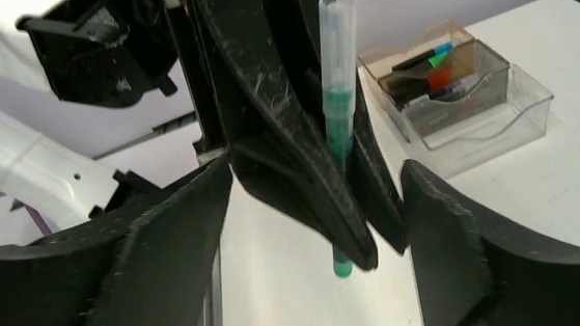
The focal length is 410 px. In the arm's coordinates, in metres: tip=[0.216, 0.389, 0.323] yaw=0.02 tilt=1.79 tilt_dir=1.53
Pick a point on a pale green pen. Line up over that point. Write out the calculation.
Pale green pen: at (337, 10)
Going straight down, the gripper lands at: (315, 168)
Error right in the image ≈ 0.022 m
Error up in the image ≈ 0.005 m
Image right, in the arm's axes = (cos(yaw), sin(yaw)) = (cos(0.02), sin(0.02)) = (1.000, 0.020)
Image up, in the arm's axes = (-sin(yaw), cos(yaw)) = (-0.020, 1.000)
Move = error right × image right + error up × image up = 0.022 × (1.000, 0.020) + 0.005 × (-0.020, 1.000) = (0.022, 0.005) m
Target = tip + move = (0.216, 0.389) + (0.022, 0.005) = (0.238, 0.394) m
Distance to move = √(0.022² + 0.005²) = 0.023 m
Already lined up (within 0.02 m)? 0.023 ≥ 0.02, so no
